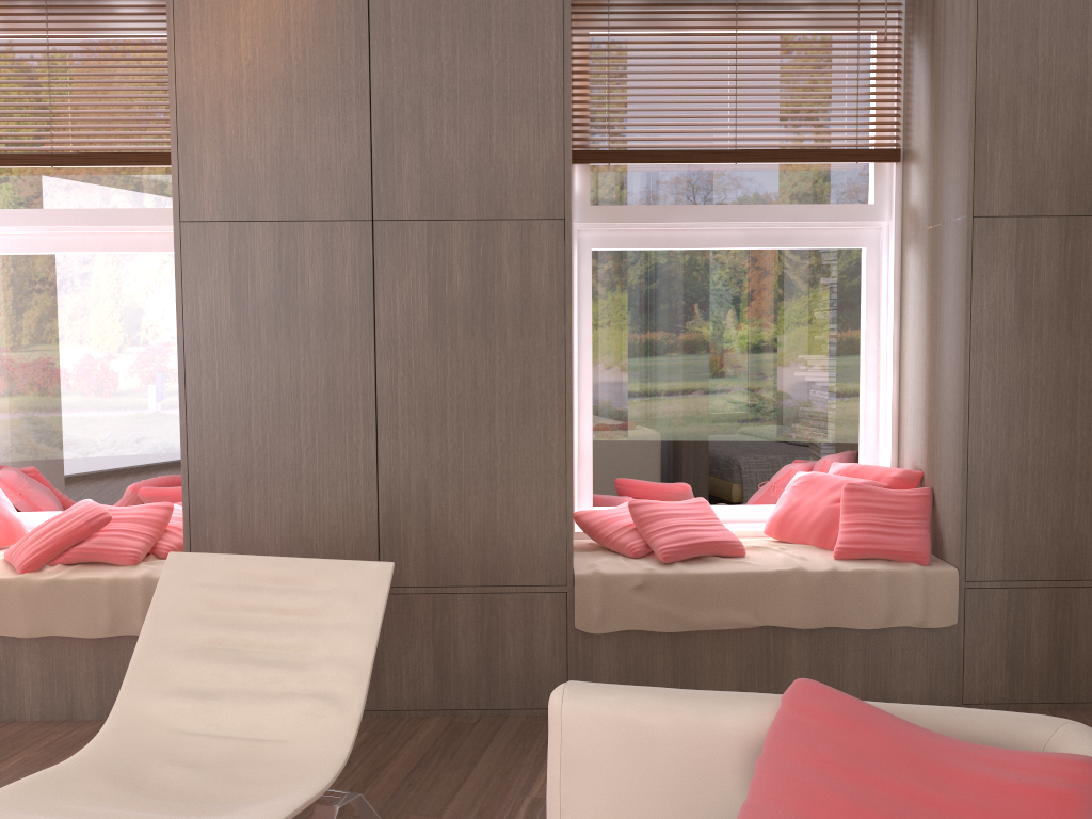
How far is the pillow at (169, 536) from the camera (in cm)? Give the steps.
Edge pixels: (181, 504), (156, 556)
Actual span ≈ 23.9 cm
Apparent span = √((181 − 156)² + (556 − 504)²) = 58 px
Focal length ≈ 950 px
Distance = focal length × actual span ÷ apparent span = 950 × 23.9 ÷ 58 = 391.5 cm
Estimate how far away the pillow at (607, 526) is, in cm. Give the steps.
Edge pixels: (573, 513), (651, 551)
Actual span ≈ 35.3 cm
Apparent span = √((651 − 573)² + (551 − 513)²) = 87 px
Distance = focal length × actual span ÷ apparent span = 950 × 35.3 ÷ 87 = 385.5 cm
